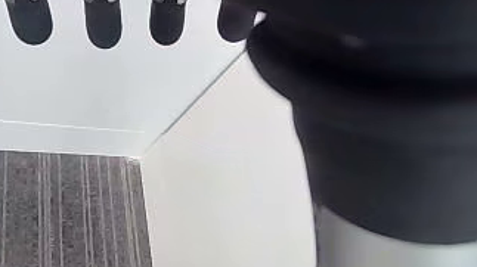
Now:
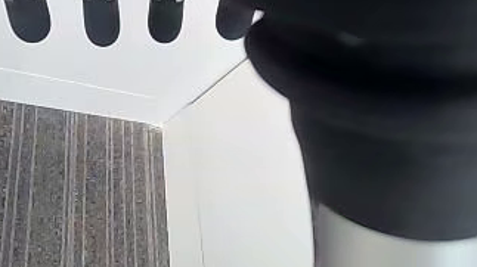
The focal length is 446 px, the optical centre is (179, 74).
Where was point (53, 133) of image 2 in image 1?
[25, 177]
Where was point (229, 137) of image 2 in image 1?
[205, 165]
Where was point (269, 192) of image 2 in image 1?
[246, 220]
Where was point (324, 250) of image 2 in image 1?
on the gripper
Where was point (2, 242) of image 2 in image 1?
out of view
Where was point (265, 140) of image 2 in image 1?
[238, 166]
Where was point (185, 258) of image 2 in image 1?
out of view
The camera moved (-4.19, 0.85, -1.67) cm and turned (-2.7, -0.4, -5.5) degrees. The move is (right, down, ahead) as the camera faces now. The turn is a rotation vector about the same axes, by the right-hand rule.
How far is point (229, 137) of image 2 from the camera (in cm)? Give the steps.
Match in image 1: (205, 165)
Lens distortion: small
Corrected for the turn = (205, 165) rotated by (2.7, 0.4, 5.5) degrees = (200, 146)
Disparity in x = 200 - 229 = -29 px
Pixels from centre = 200 - 179 = 21 px
Depth = (focal length × move right - pixels from centre × move ahead) / disparity = (446 × (-4.19) - 21 × (-1.67)) / (-29) = (-1868.74 - (-35.07)) / (-29) = -1833.67 / (-29) = 63.2 cm
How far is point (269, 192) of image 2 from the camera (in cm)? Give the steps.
Match in image 1: (246, 220)
Lens distortion: small
Corrected for the turn = (246, 220) rotated by (2.7, 0.4, 5.5) degrees = (235, 203)
Disparity in x = 235 - 269 = -34 px
Pixels from centre = 235 - 179 = 56 px
Depth = (focal length × move right - pixels from centre × move ahead) / disparity = (446 × (-4.19) - 56 × (-1.67)) / (-34) = (-1868.74 - (-93.52)) / (-34) = -1775.22 / (-34) = 52.2 cm
